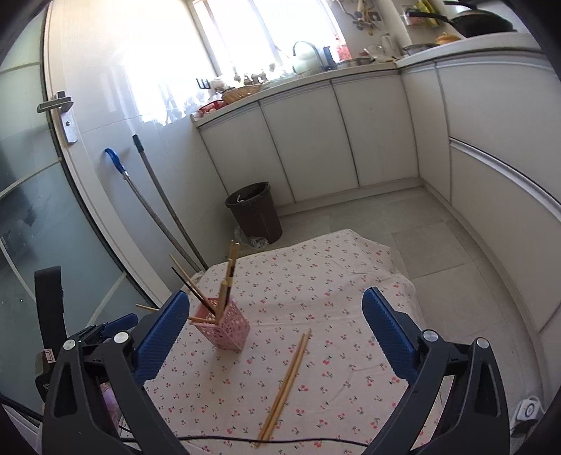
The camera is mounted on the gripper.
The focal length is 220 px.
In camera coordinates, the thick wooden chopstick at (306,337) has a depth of 37.9 centimetres.
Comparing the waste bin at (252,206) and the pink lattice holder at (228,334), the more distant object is the waste bin.
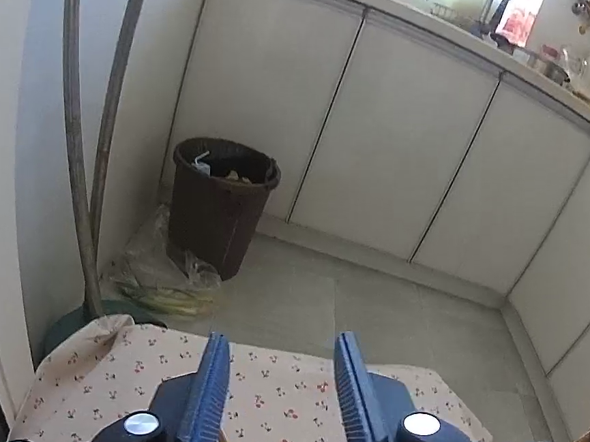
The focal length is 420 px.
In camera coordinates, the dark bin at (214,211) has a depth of 92.5 centimetres.
